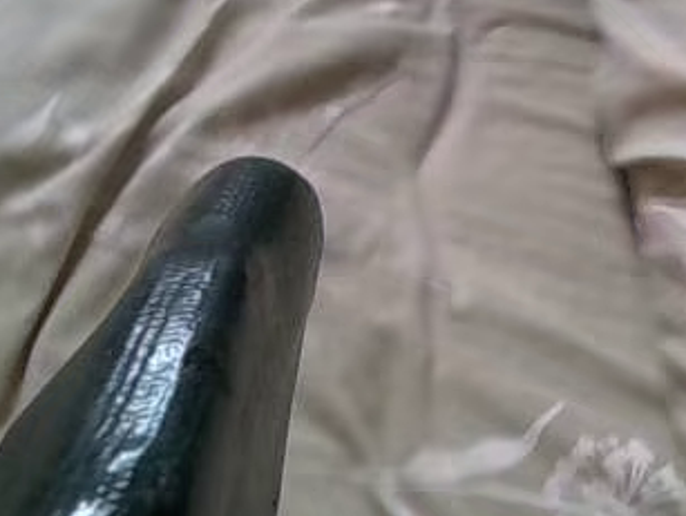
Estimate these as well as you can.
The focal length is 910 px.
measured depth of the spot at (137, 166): 42 centimeters
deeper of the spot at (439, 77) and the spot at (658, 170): The spot at (439, 77)
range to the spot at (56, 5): 47 centimeters
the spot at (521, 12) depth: 51 centimeters
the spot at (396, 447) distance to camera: 36 centimeters
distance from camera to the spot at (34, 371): 37 centimeters
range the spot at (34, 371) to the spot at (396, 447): 14 centimeters
